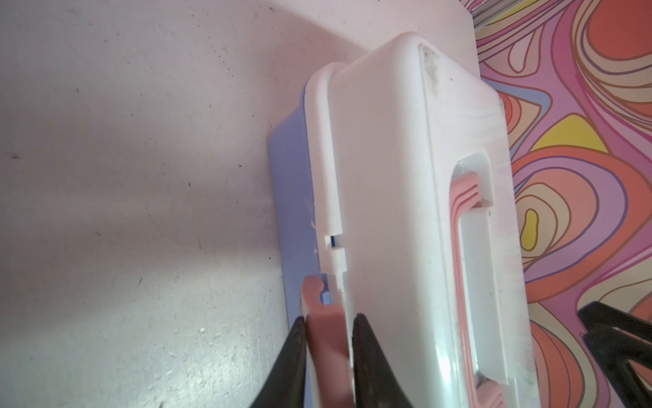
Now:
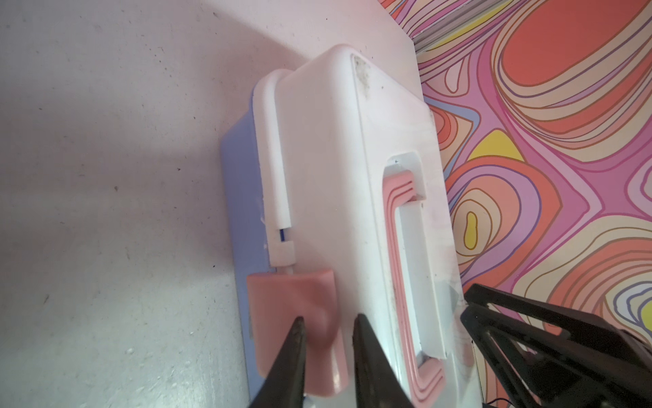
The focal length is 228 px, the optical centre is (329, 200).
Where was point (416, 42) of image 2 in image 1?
[475, 15]
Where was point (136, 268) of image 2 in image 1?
[206, 257]
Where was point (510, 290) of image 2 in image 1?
[577, 301]
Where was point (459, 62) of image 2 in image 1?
[529, 35]
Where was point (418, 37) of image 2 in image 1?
[479, 9]
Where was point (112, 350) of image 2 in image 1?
[189, 328]
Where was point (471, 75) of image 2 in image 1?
[543, 51]
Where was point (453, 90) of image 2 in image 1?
[519, 69]
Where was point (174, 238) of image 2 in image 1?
[236, 231]
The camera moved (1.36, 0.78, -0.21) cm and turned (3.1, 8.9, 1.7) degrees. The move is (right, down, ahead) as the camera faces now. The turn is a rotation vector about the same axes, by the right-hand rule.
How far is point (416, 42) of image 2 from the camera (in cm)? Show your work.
Same point in image 1: (475, 15)
Lens distortion: small, but non-square pixels can throw off triangulation
Estimated depth ≈ 67.1 cm
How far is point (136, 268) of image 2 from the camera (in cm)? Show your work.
Same point in image 1: (206, 257)
Lens distortion: small
With the camera's turn undone = (206, 257) rotated by (-3.1, -8.9, -1.7) degrees = (155, 282)
Parallax in x = 155 − 136 = 19 px
Pixels from centre = 155 − 329 = -174 px
Depth = (focal length × move right − pixels from centre × move ahead) / parallax = (228 × 1.36 − (-174) × (-0.21)) / 19 = (310.08 − 36.54) / 19 = 273.54 / 19 = 14.4 cm
